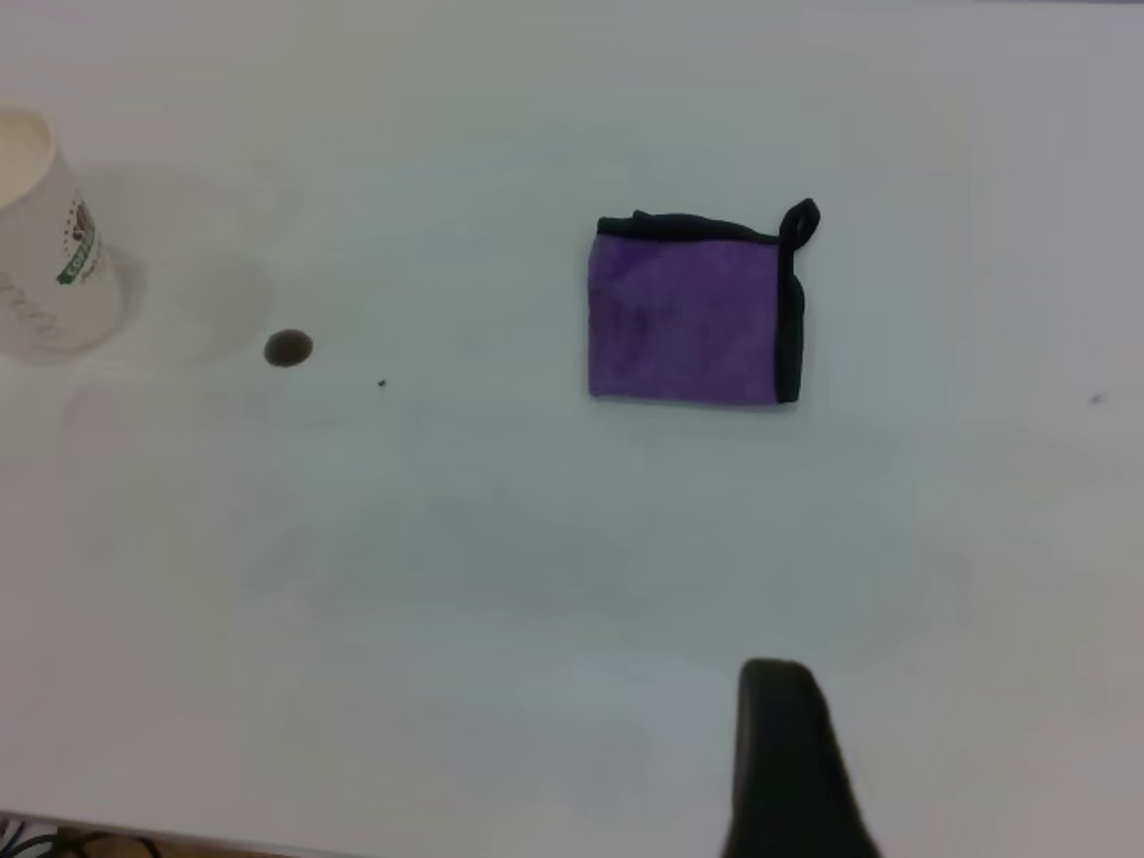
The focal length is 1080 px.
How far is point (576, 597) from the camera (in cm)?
51.2
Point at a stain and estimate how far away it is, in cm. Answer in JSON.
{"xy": [288, 347], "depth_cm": 60.5}
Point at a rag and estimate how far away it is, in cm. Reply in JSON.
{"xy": [694, 322], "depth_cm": 58.6}
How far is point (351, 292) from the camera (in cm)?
62.3
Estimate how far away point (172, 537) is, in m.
0.547
